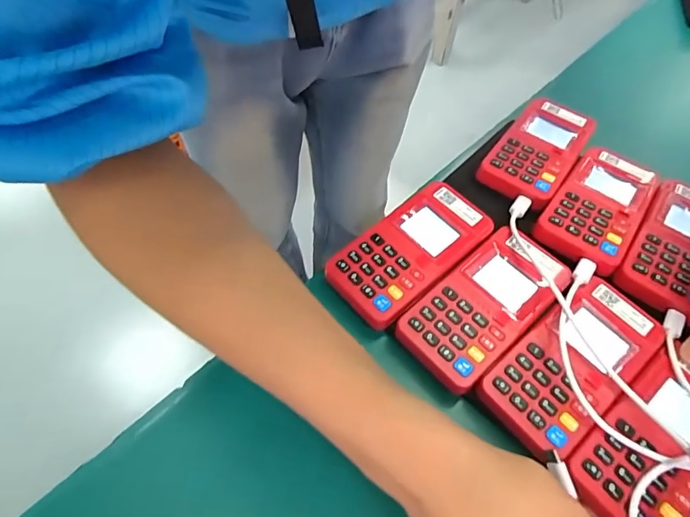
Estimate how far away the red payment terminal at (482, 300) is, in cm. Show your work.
Edges: (539, 245), (424, 366)
True span ≈ 11.3 cm
Apparent span = √((539 - 424)² + (366 - 245)²) = 167 px
Focal length ≈ 440 px
Depth = focal length × true span / apparent span = 440 × 11.3 / 167 = 29.8 cm
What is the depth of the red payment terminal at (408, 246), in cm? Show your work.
Edges: (349, 304), (466, 198)
True span ≈ 11.5 cm
Apparent span = √((466 - 349)² + (304 - 198)²) = 158 px
Depth = focal length × true span / apparent span = 440 × 11.5 / 158 = 32.0 cm
